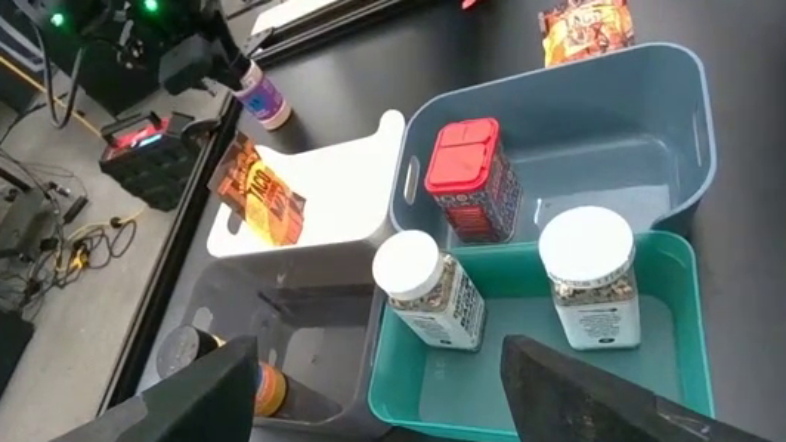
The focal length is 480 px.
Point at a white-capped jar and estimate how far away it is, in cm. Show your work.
Position in the image: (588, 243)
Edges: (552, 281), (634, 275)
Size in pixels = √((634 - 552)² + (281 - 275)²) = 82 px
Real size ≈ 4.2 cm
Distance from the camera = focal length × real size / size in pixels = 480 × 4.2 / 82 = 24.6 cm
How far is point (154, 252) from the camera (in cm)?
231.0
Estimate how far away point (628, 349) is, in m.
0.31
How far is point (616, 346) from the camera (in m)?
0.31
